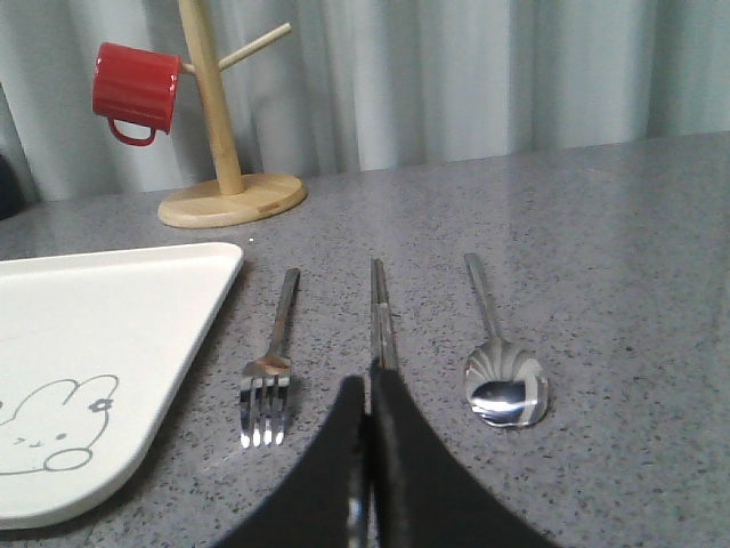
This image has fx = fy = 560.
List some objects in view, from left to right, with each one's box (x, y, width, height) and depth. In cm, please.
- white tray: [0, 243, 243, 286], 33.4 cm
- red mug: [92, 42, 88, 104], 48.6 cm
- wooden mug rack: [157, 0, 150, 228], 56.5 cm
- silver fork: [240, 268, 60, 181], 26.1 cm
- silver spoon: [464, 253, 85, 174], 25.1 cm

